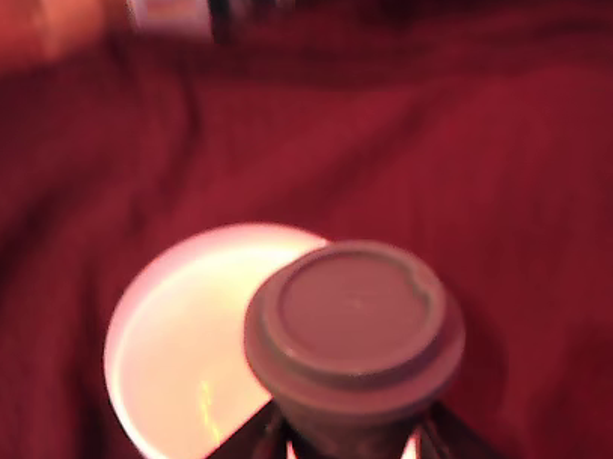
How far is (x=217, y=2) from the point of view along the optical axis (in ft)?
1.254

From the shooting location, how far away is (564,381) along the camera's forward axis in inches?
10.92

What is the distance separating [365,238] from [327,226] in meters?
0.019

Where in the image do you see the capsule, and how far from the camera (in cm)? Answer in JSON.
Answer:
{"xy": [354, 334], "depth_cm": 10.5}

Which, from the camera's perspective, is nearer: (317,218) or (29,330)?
(29,330)

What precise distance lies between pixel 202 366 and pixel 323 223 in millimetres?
124

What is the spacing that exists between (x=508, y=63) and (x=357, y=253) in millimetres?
307

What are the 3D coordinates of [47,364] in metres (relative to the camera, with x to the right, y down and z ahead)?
(-0.106, 0.056, 0.279)

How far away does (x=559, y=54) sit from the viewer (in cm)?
39.5

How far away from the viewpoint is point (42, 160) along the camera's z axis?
1.146 ft

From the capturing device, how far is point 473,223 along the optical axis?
1.076 feet

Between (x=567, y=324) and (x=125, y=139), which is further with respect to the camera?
(x=125, y=139)

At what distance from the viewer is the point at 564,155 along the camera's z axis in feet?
1.160

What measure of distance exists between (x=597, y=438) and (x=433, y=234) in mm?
115

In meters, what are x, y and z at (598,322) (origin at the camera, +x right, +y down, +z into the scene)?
(0.128, 0.041, 0.294)

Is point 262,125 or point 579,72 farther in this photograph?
point 579,72

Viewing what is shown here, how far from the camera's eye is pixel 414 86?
0.380 meters

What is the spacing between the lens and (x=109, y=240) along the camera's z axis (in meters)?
0.319
